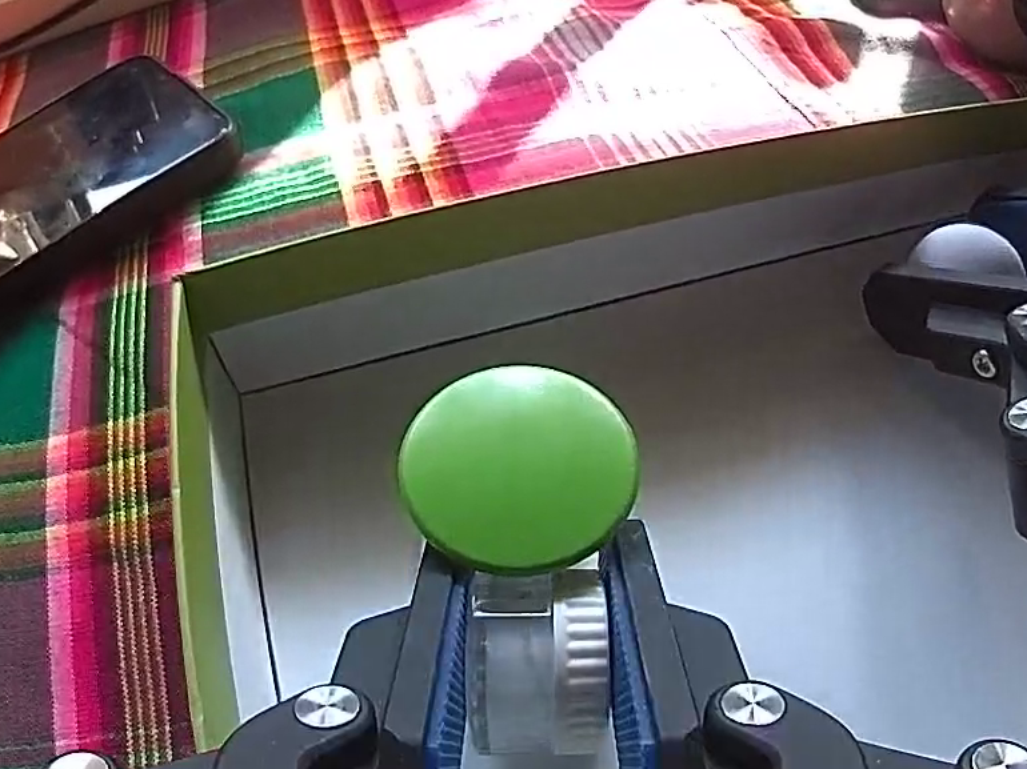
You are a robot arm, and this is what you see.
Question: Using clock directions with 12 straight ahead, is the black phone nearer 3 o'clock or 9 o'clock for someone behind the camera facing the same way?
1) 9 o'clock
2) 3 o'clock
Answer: 1)

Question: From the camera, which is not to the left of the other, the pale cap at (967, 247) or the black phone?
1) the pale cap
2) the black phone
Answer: 1)

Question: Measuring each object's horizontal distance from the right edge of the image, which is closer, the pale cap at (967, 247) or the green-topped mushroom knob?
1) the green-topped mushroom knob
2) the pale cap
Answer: 2)

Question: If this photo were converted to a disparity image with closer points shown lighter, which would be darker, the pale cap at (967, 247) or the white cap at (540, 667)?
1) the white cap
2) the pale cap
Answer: 2)

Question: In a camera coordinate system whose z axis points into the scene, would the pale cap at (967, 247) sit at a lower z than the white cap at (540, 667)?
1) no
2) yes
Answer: 1)

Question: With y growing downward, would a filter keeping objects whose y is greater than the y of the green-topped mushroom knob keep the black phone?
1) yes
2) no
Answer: 2)

